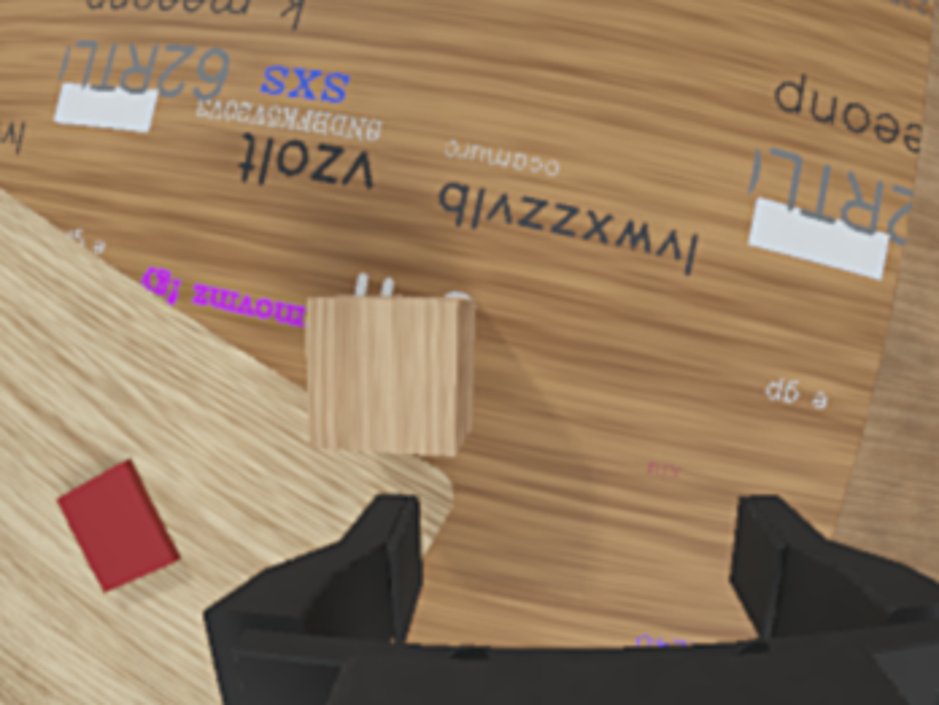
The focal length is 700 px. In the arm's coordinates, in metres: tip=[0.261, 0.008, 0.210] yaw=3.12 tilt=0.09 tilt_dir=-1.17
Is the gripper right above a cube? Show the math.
Cube: pixel (389, 374)
Where the gripper would land: (568, 416)
Gap right in the picture ≈ -0.058 m
Gap up in the picture ≈ 0.022 m
Picture right, in the arm's axes = (cos(yaw), sin(yaw)) = (cos(3.12), sin(3.12)) = (-1.000, 0.022)
Picture up, in the arm's axes = (-sin(yaw), cos(yaw)) = (-0.022, -1.000)
Move = gap right × picture right + gap up × picture up = -0.058 × (-1.000, 0.022) + 0.022 × (-0.022, -1.000) = (0.058, -0.023) m
New position = tip + move = (0.261, 0.008) + (0.058, -0.023) = (0.319, -0.015) m
Length of the move = √(0.058² + (-0.023)²) = 0.062 m
Lined up (within 0.02 m)? 0.062 ≥ 0.02, so no
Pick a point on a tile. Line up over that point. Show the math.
Tile: pixel (117, 528)
Where the gripper would land: (568, 416)
Gap right in the picture ≈ -0.202 m
Gap up in the picture ≈ -0.058 m
Picture right, in the arm's axes = (cos(yaw), sin(yaw)) = (cos(3.12), sin(3.12)) = (-1.000, 0.022)
Picture up, in the arm's axes = (-sin(yaw), cos(yaw)) = (-0.022, -1.000)
Move = gap right × picture right + gap up × picture up = -0.202 × (-1.000, 0.022) + (-0.058) × (-0.022, -1.000) = (0.203, 0.054) m
New position = tip + move = (0.261, 0.008) + (0.203, 0.054) = (0.464, 0.062) m
Length of the move = √(0.203² + 0.054²) = 0.210 m
Lined up already (within 0.02 m)? 0.210 ≥ 0.02, so no
